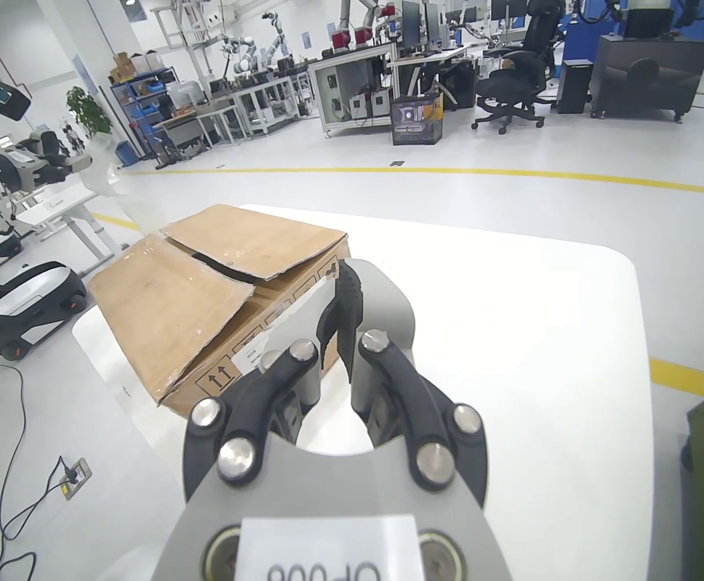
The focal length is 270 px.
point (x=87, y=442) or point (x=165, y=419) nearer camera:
point (x=165, y=419)
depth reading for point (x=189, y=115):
14.3 ft
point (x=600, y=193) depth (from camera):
4.9 ft
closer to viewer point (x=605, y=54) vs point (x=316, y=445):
point (x=316, y=445)
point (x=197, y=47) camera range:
13.9 ft
